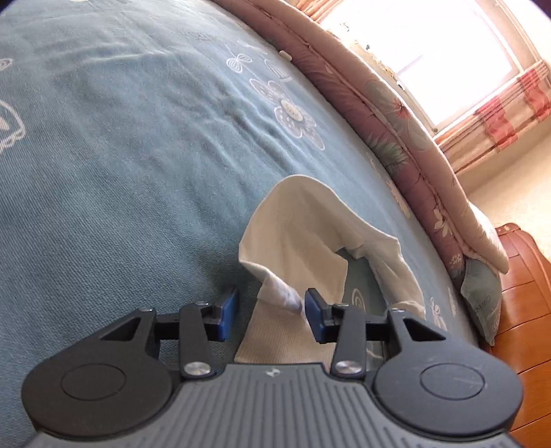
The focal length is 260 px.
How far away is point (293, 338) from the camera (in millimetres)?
159

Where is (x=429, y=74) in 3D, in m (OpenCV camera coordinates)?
(1.510, -1.528, 1.780)

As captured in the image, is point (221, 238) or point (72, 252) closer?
point (72, 252)

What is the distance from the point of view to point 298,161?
320 mm

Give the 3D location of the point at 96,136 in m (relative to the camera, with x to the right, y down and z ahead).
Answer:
(-0.120, -0.065, 0.136)

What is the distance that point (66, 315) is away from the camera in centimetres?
8.5

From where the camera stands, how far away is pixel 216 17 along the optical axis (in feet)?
1.63

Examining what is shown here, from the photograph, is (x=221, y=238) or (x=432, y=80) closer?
(x=221, y=238)

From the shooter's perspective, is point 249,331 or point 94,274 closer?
point 94,274

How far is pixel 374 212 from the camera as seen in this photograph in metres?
0.45

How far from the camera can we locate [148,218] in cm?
14.2

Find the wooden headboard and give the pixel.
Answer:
(523,310)

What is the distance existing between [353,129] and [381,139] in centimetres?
10.1

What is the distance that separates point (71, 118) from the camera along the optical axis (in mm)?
125

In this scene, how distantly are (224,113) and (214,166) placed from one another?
9.5 cm

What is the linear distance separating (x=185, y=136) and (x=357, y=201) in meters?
0.30

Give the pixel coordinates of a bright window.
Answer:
(430, 51)

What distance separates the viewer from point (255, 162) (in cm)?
25.1

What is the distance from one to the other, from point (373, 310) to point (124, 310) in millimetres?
246
